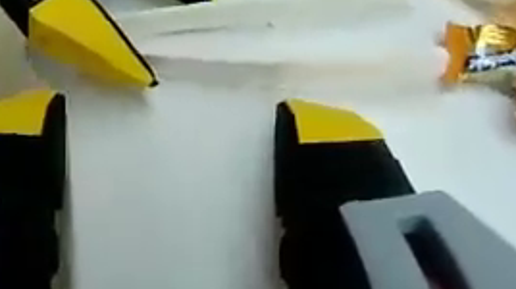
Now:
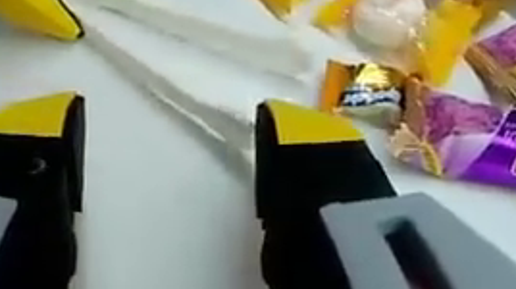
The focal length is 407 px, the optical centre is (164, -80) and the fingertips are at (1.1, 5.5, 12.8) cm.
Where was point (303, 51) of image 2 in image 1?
[418, 13]
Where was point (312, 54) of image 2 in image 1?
[429, 17]
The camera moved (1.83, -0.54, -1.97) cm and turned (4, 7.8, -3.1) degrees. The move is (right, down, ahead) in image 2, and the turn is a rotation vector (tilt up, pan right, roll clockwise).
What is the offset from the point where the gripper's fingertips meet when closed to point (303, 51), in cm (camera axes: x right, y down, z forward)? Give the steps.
Same point in image 1: (418, 13)
Lens distortion: too large to triangulate
Estimated depth ≈ 17.0 cm
Right of the camera ≈ 6.3 cm
Down from the camera ≈ 5.9 cm
From the fingertips = (right, down, depth) - fingertips = (6.3, 5.9, 17.0) - (1.1, 5.5, 12.8) = (5.2, 0.4, 4.2) cm
Would closing now pinch that exact spot? no
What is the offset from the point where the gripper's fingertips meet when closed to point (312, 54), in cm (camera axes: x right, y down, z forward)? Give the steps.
Same point in image 1: (429, 17)
Lens distortion: too large to triangulate
Estimated depth ≈ 16.7 cm
Right of the camera ≈ 6.6 cm
Down from the camera ≈ 6.0 cm
From the fingertips = (right, down, depth) - fingertips = (6.6, 6.0, 16.7) - (1.1, 5.5, 12.8) = (5.5, 0.5, 3.9) cm
Would closing now pinch that exact spot? no
